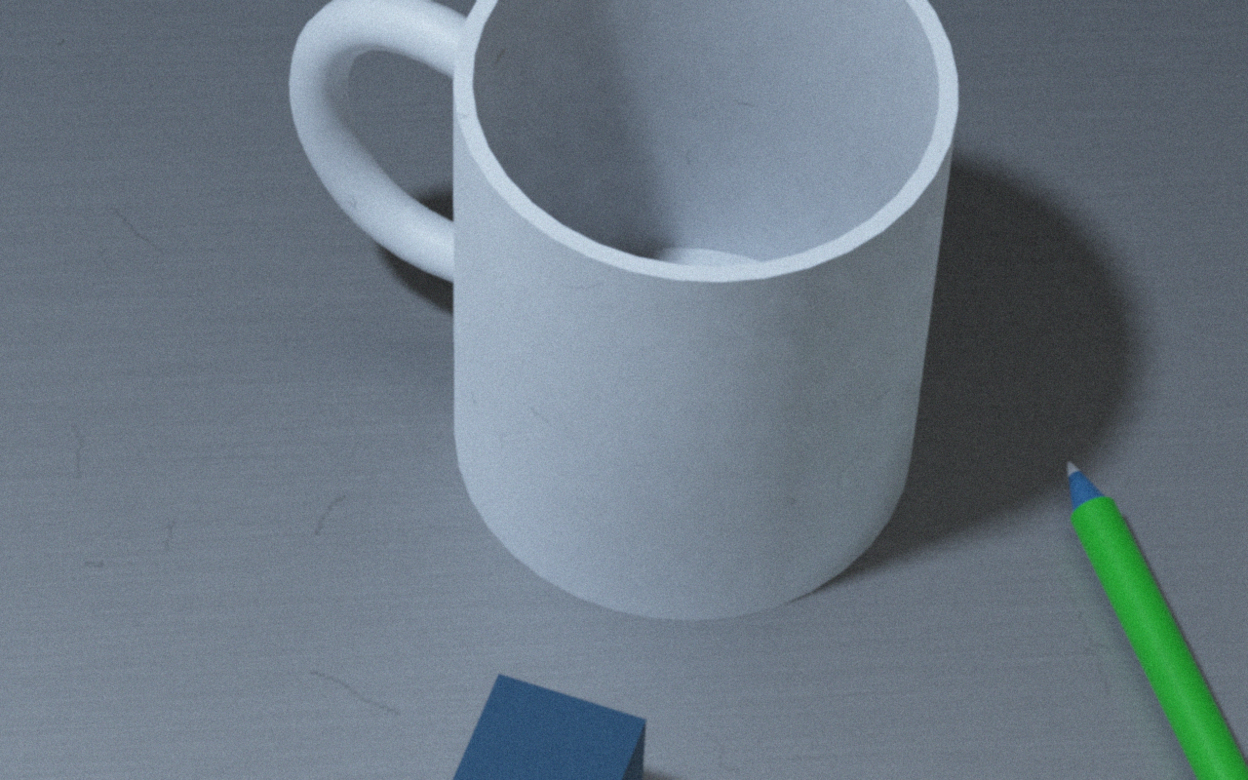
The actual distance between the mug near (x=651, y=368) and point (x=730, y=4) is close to 7.7 centimetres.
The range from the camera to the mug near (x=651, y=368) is 72.8 centimetres.
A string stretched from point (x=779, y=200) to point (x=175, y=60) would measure 12.3 centimetres.
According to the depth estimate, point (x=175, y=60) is 85.5 centimetres from the camera.
